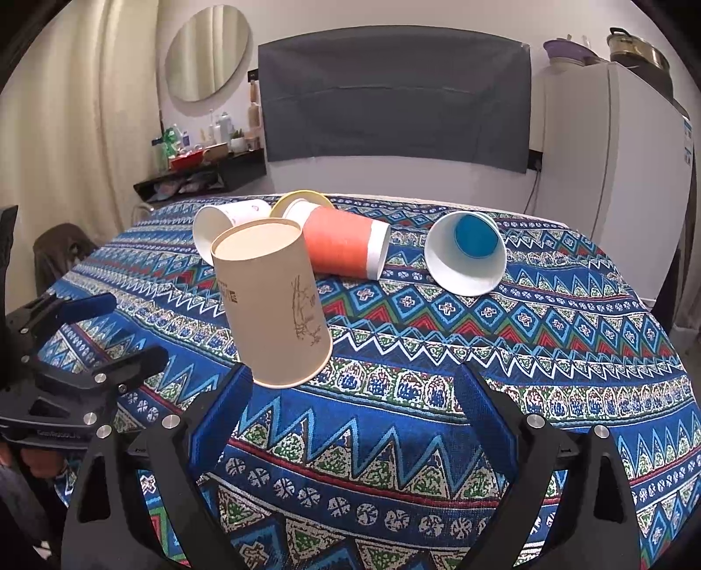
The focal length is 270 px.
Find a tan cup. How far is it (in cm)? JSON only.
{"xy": [268, 291], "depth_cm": 12.6}
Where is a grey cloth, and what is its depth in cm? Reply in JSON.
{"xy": [444, 94], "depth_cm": 79.2}
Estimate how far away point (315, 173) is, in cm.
111.7
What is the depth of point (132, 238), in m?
0.42
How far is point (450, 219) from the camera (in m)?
0.22
